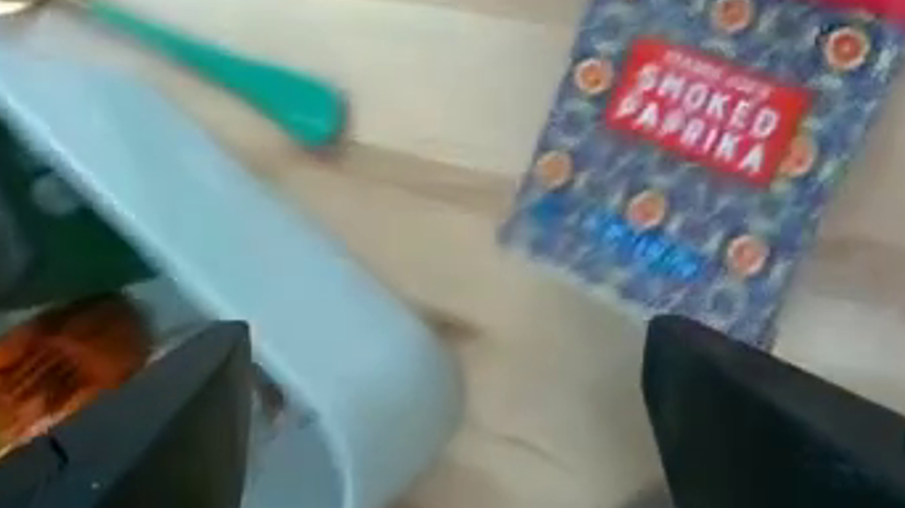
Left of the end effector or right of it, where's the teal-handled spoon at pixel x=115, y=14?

left

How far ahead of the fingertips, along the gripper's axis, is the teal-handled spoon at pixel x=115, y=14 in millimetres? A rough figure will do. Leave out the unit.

221

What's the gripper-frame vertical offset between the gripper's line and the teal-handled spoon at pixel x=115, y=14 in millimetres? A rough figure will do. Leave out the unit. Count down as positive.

-17

